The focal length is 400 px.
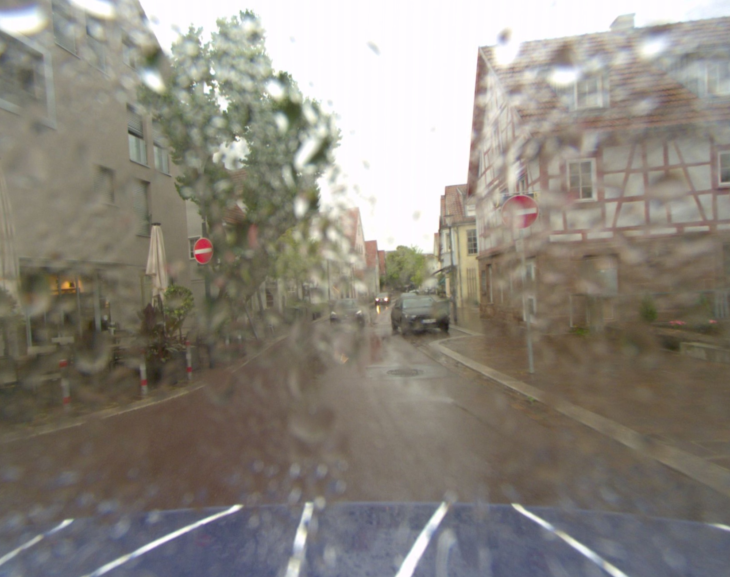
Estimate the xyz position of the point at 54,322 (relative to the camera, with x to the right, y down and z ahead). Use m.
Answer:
(-11.69, 1.27, 13.60)

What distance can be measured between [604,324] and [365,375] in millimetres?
8218

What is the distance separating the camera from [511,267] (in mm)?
16482

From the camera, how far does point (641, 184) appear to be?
12.6 meters

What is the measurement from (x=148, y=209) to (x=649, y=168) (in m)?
17.3

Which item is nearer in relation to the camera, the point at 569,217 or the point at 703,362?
the point at 703,362

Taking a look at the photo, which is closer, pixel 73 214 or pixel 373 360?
pixel 373 360

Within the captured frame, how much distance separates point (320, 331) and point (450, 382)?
1209cm

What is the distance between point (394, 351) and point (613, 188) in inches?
304

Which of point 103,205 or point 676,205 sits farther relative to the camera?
point 103,205

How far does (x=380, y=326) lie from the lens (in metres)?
20.7

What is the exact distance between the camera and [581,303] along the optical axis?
12.6 meters

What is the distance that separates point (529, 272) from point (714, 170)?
5286 millimetres

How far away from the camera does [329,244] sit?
47.1 meters

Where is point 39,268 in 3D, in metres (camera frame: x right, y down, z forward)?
(-9.71, -0.61, 10.75)

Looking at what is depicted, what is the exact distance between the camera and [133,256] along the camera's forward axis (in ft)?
48.2

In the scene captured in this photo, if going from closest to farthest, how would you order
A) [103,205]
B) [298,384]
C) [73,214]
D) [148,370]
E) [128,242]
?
[148,370], [298,384], [73,214], [103,205], [128,242]

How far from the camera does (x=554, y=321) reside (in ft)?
41.1

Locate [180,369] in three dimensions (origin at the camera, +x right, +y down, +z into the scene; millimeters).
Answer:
(-4028, 1755, 8185)

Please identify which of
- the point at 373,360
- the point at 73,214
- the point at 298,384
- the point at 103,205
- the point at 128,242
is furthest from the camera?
the point at 128,242

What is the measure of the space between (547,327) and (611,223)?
337 cm

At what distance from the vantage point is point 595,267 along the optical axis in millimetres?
12772

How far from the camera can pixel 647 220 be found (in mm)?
12629
